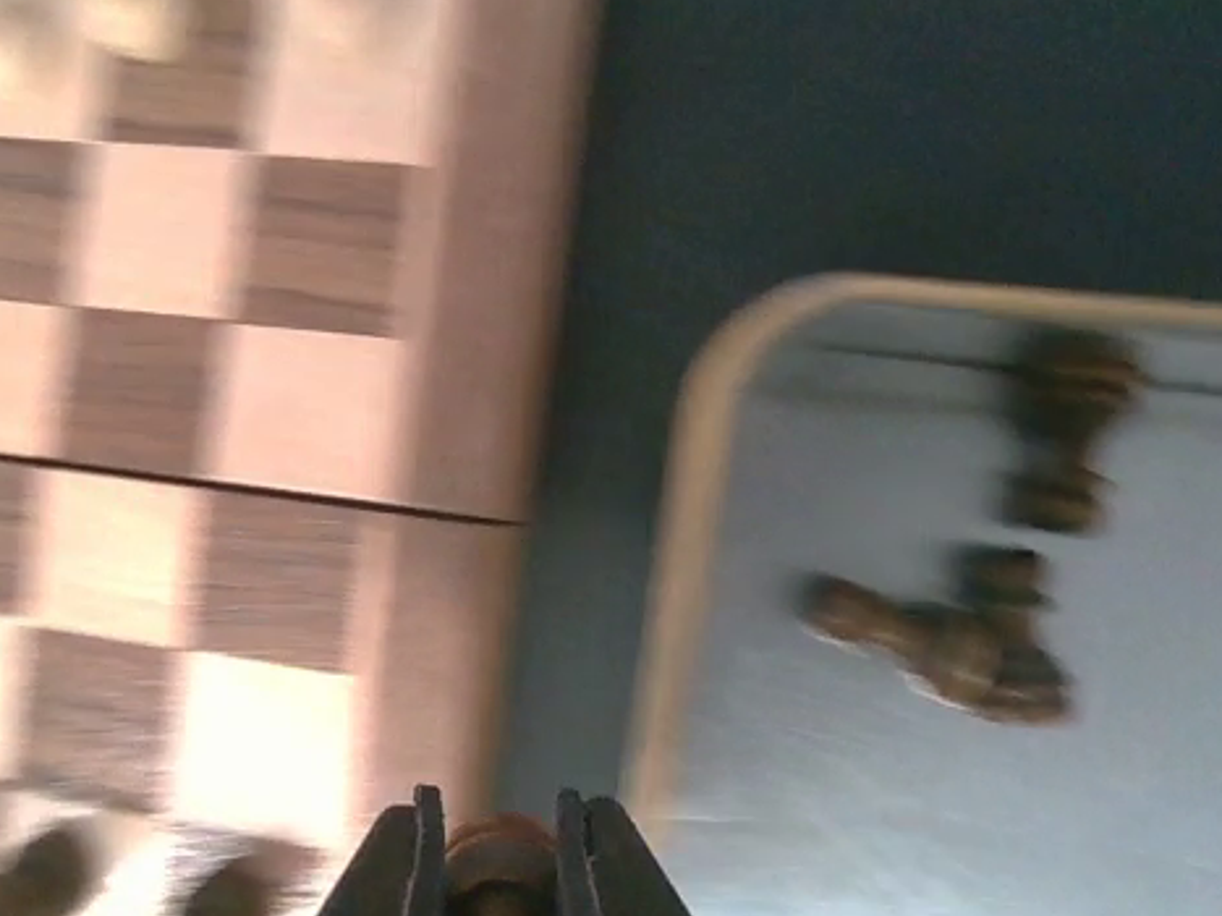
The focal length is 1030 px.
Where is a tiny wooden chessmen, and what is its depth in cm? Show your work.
Location: (1082, 380)
Endpoints: (1061, 532), (1084, 332)
Size in pixels = √((1084 - 1061)² + (532 - 332)²) = 201 px
Physical size ≈ 3.2 cm
Depth = focal length × physical size / size in pixels = 1030 × 3.2 / 201 = 16.4 cm
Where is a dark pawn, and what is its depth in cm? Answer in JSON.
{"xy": [40, 888], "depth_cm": 17.4}
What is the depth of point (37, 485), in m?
0.18
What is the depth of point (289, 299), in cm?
17.5
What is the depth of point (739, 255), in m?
0.19
